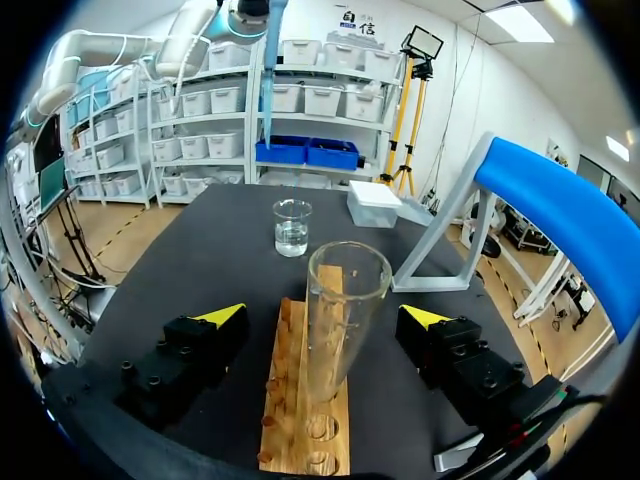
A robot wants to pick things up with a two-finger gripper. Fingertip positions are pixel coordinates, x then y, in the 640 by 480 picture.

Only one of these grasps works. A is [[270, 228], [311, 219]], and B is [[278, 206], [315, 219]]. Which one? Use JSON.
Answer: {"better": "A", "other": "slips"}

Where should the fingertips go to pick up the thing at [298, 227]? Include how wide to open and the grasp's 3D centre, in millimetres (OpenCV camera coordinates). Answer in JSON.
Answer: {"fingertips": [[267, 223], [316, 224]], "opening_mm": 84, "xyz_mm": [-55, -17, 358]}

